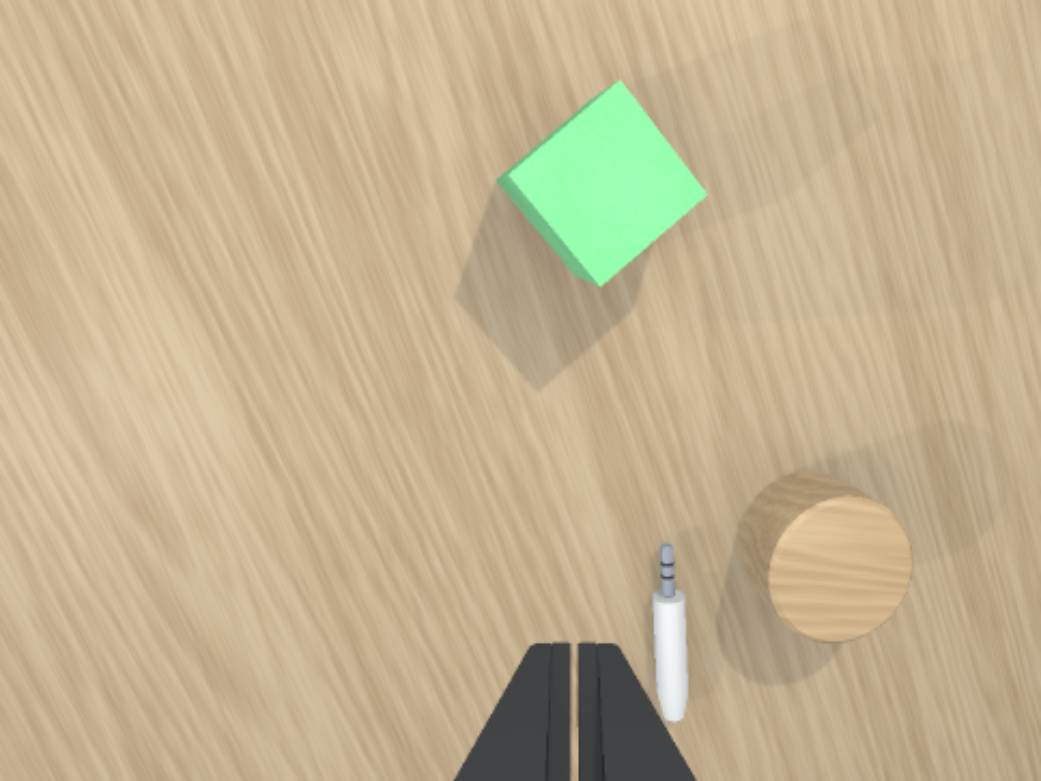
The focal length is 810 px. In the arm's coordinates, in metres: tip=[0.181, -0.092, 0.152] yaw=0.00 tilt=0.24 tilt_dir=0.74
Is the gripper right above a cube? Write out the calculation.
Cube: at (603, 186)
Where the gripper would land: (489, 405)
Offset right in the picture ~ 0.022 m
Offset up in the picture ~ 0.052 m
Picture right, in the arm's axes = (cos(yaw), sin(yaw)) = (cos(0.00), sin(0.00)) = (1.000, 0.000)
Picture up, in the arm's axes = (-sin(yaw), cos(yaw)) = (0.000, 1.000)
Move = offset right * picture right + offset up * picture up = 0.022 * (1.000, 0.000) + 0.052 * (0.000, 1.000) = (0.022, 0.052) m
Goal = tip + move = (0.181, -0.092) + (0.022, 0.052) = (0.203, -0.040) m
Distance to move = sqrt(0.022**2 + 0.052**2) = 0.056 m
Lined up (within 0.02 m)? 0.056 >= 0.02, so no
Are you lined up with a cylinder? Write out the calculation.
Cylinder: at (824, 556)
Where the gripper would land: (489, 405)
Offset right in the picture ~ 0.078 m
Offset up in the picture ~ -0.035 m
Picture right, in the arm's axes = (cos(yaw), sin(yaw)) = (cos(0.00), sin(0.00)) = (1.000, 0.000)
Picture up, in the arm's axes = (-sin(yaw), cos(yaw)) = (0.000, 1.000)
Move = offset right * picture right + offset up * picture up = 0.078 * (1.000, 0.000) + (-0.035) * (0.000, 1.000) = (0.078, -0.035) m
Goal = tip + move = (0.181, -0.092) + (0.078, -0.035) = (0.259, -0.127) m
Distance to move = sqrt(0.078**2 + (-0.035)**2) = 0.085 m
Lined up (within 0.02 m)? 0.085 >= 0.02, so no
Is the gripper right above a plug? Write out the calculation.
Plug: at (669, 640)
Where the gripper would land: (489, 405)
Offset right in the picture ~ 0.045 m
Offset up in the picture ~ -0.061 m
Picture right, in the arm's axes = (cos(yaw), sin(yaw)) = (cos(0.00), sin(0.00)) = (1.000, 0.000)
Picture up, in the arm's axes = (-sin(yaw), cos(yaw)) = (0.000, 1.000)
Move = offset right * picture right + offset up * picture up = 0.045 * (1.000, 0.000) + (-0.061) * (0.000, 1.000) = (0.045, -0.061) m
Goal = tip + move = (0.181, -0.092) + (0.045, -0.061) = (0.226, -0.153) m
Distance to move = sqrt(0.045**2 + (-0.061)**2) = 0.076 m
Lined up (within 0.02 m)? 0.076 >= 0.02, so no
